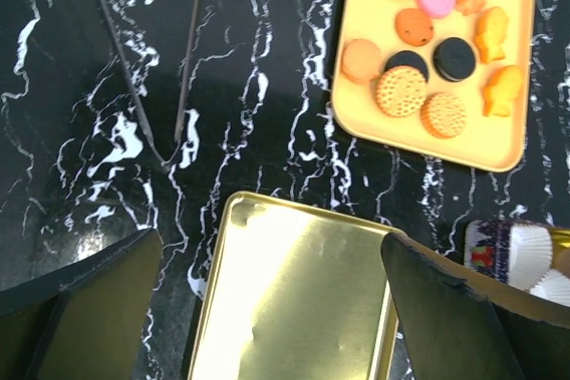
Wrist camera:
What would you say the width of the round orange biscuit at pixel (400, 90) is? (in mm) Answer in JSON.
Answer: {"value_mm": 49}
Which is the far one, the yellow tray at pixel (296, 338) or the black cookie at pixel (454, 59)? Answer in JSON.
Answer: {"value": "black cookie"}
